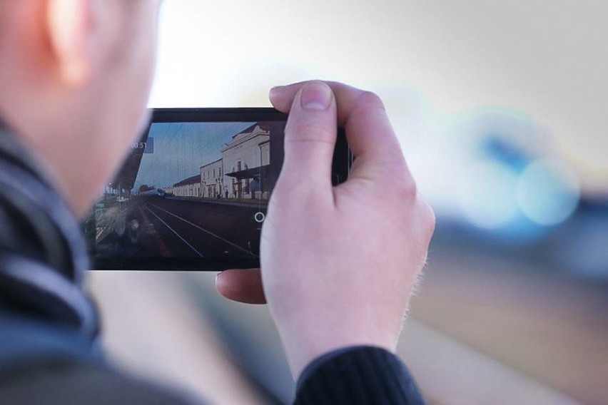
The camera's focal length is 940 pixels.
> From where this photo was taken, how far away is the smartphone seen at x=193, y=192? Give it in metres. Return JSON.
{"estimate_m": 0.400}
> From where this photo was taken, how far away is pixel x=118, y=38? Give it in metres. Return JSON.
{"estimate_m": 0.244}
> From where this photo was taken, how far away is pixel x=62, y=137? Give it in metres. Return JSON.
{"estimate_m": 0.235}
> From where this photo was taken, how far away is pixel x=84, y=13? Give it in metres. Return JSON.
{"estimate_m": 0.232}
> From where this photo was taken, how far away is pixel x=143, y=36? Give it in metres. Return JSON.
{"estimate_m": 0.252}
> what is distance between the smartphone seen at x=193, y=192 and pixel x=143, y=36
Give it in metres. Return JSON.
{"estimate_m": 0.154}
